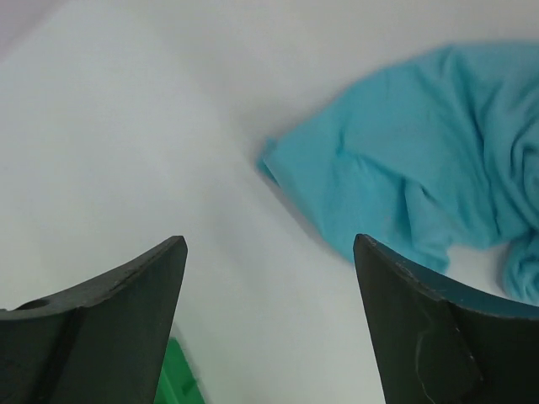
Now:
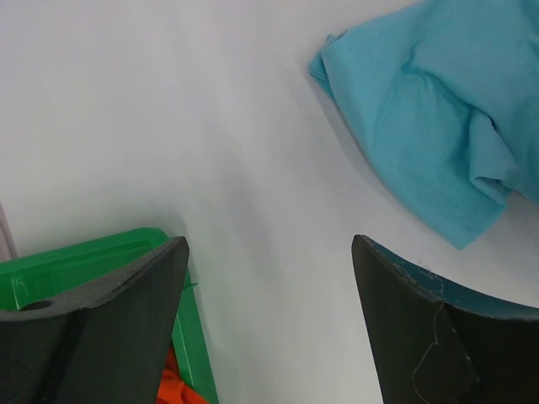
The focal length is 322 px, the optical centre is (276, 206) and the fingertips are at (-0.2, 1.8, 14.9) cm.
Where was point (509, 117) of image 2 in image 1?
[436, 181]
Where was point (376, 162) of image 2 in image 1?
[332, 241]
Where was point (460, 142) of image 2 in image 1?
[399, 209]
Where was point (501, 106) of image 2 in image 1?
[427, 173]
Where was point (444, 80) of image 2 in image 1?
[375, 160]
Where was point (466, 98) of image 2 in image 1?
[397, 173]
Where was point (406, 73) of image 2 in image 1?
[340, 157]
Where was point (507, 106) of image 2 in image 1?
[432, 172]
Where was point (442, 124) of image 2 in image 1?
[381, 198]
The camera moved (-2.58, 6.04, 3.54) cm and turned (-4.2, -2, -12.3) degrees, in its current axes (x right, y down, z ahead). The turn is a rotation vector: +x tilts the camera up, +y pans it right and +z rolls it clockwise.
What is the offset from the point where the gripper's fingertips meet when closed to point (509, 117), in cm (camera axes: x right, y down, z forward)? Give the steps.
Same point in image 1: (436, 181)
Lens distortion: small
With the camera's turn undone = (436, 181) rotated by (4.2, 2, 12.3) degrees = (455, 193)
Shift in y = 193 − 117 = 76 px
Pixels from centre = 193 − 206 = -13 px
Depth = (focal length × move down − pixels from centre × move ahead) ÷ shift = (322 × 6.04 − (-13) × 3.54) ÷ 76 = (1944.88 − (-46.02)) ÷ 76 = 1990.9 ÷ 76 = 26.2 cm
Right of the camera ≈ 19.4 cm
Down from the camera ≈ -7.5 cm
From the fingertips = (right, down, depth) − fingertips = (19.4, -7.5, 26.2) − (-0.2, 1.8, 14.9) = (19.6, -9.3, 11.3) cm
Would closing now pinch that exact spot? no
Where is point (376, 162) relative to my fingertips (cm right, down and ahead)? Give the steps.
Same point in image 1: (332, 241)
Lens distortion: small
With the camera's turn undone = (332, 241) rotated by (4.2, 2, 12.3) degrees = (337, 230)
Shift in y = 230 − 162 = 68 px
Pixels from centre = 230 − 206 = 24 px
Depth = (focal length × move down − pixels from centre × move ahead) ÷ shift = (322 × 6.04 − 24 × 3.54) ÷ 68 = (1944.88 − 84.96) ÷ 68 = 1859.92 ÷ 68 = 27.4 cm
Right of the camera = (x − centre x) × depth ÷ focal length = (376 − 276) × 27.4 ÷ 322 = 8.5 cm
Down from the camera = (y − centre y) × depth ÷ focal length = (162 − 206) × 27.4 ÷ 322 = -3.7 cm
From the fingertips = (right, down, depth) − fingertips = (8.5, -3.7, 27.4) − (-0.2, 1.8, 14.9) = (8.7, -5.5, 12.5) cm
Would closing now pinch that exact spot? no
